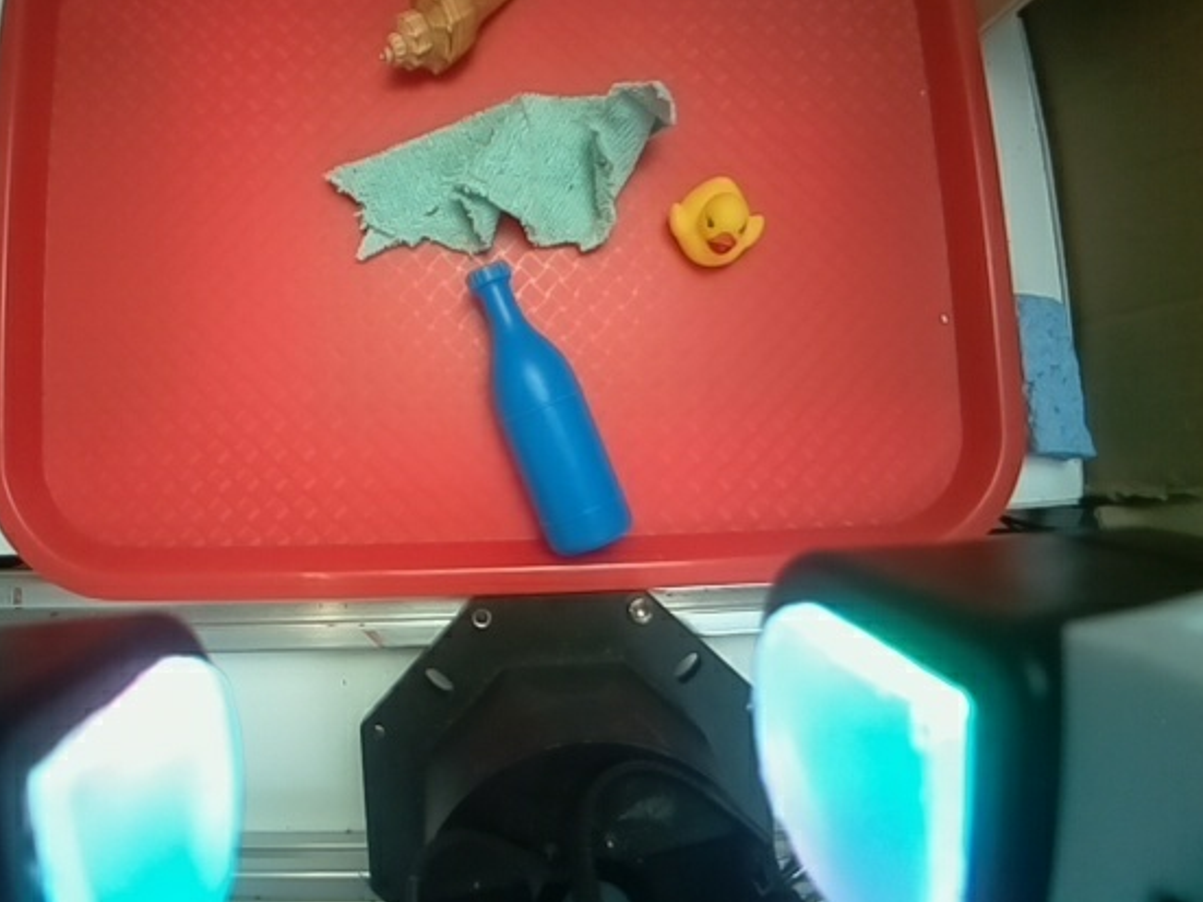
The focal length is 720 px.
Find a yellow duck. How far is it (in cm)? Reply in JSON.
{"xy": [715, 221], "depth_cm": 26.2}
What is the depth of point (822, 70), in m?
0.294
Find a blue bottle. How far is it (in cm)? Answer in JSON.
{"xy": [544, 407], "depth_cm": 25.3}
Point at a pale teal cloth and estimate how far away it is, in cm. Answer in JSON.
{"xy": [507, 164], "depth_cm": 27.3}
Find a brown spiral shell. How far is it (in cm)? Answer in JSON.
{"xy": [450, 20], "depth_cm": 26.5}
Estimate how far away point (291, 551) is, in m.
0.276
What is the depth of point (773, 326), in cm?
28.6
